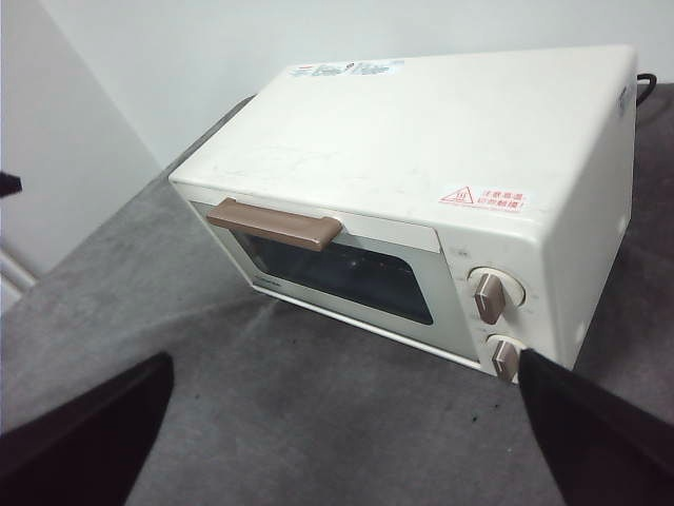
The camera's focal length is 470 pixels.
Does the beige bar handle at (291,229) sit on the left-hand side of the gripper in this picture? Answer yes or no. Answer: Yes
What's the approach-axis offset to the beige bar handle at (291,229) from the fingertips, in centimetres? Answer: 23.5 cm
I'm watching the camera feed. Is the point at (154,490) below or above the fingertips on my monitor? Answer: Below
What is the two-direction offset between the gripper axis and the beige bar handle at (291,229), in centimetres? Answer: Left 4.1 cm / down 4.2 cm
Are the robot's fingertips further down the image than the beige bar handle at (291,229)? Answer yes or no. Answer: Yes
